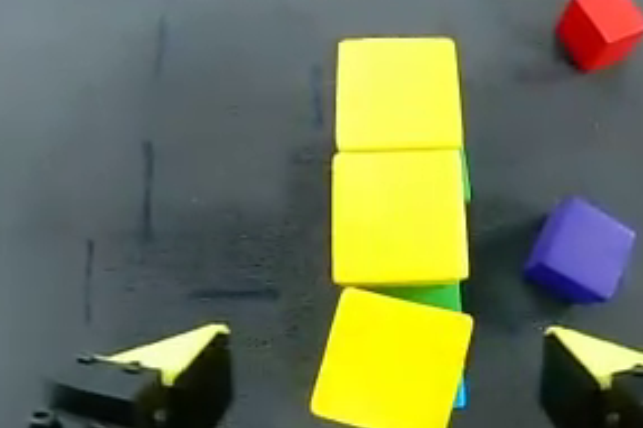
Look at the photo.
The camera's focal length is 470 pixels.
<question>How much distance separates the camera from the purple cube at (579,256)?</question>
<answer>around 16.1 centimeters</answer>
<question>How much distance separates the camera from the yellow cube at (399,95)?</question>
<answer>around 11.5 centimeters</answer>
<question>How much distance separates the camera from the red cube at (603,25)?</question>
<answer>around 19.4 centimeters</answer>
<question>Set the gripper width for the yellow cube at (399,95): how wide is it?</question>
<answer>around 3.0 centimeters</answer>
